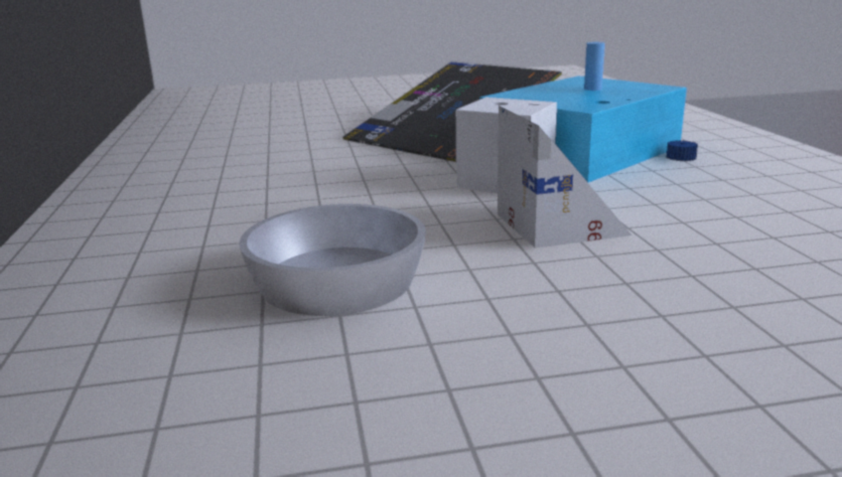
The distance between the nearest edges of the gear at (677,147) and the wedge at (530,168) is 7 inches.
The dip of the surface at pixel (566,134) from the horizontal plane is 90°.
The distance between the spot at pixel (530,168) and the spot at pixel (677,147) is 11 inches.
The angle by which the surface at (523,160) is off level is 90°.
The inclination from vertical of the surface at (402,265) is 13°.
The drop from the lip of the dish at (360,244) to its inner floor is 1 inch.
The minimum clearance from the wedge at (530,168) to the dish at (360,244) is 3 inches.
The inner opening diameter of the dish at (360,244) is 4 inches.
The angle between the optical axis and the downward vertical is 68°.
